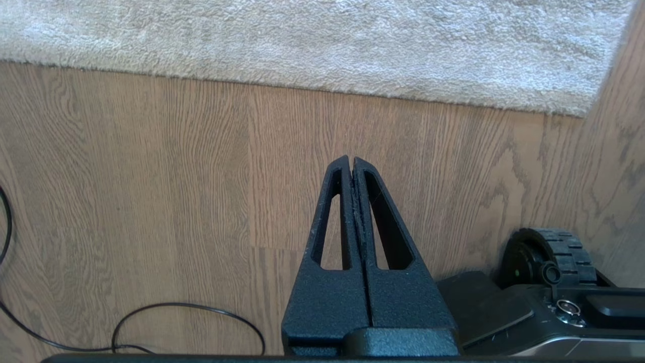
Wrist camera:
What's the camera-distance offset of pixel (124, 180) beyond pixel (253, 38), in centimeters? Return JSON.
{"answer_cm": 10.4}
Estimate depth: the rug at (323, 46). Report lengths in centimeters. Return JSON.
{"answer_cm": 43.4}
Which one's further back, pixel (640, 230) or pixel (219, 35)? Return JSON.
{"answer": "pixel (640, 230)"}
How much more remote from the camera is pixel (526, 222) than pixel (376, 95), in centimeters? Return JSON.
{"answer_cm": 8.3}
distance from camera to pixel (93, 233), in centimeters? Return JSON.
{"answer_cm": 58.6}
Now find how far pixel (640, 230) is from the rug at (323, 46). Report lengths in centimeters. Return JSON.
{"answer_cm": 60.3}
